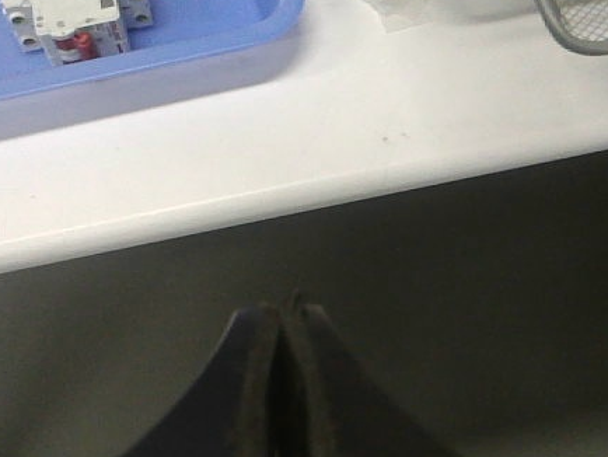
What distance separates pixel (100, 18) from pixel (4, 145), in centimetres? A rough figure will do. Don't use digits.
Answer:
Nine centimetres.
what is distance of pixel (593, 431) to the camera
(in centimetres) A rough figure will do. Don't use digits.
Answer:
One hundred four centimetres.
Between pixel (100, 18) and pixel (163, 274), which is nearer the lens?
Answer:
Pixel (100, 18).
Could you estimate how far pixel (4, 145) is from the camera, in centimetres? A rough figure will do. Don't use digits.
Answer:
Thirty-seven centimetres.
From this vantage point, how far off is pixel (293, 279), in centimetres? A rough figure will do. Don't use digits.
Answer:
One hundred thirteen centimetres.
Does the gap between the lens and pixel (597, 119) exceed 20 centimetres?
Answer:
Yes.
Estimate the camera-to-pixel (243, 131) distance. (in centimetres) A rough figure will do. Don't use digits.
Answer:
Thirty-seven centimetres.
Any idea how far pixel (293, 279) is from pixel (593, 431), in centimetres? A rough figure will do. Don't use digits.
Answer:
Forty-nine centimetres.
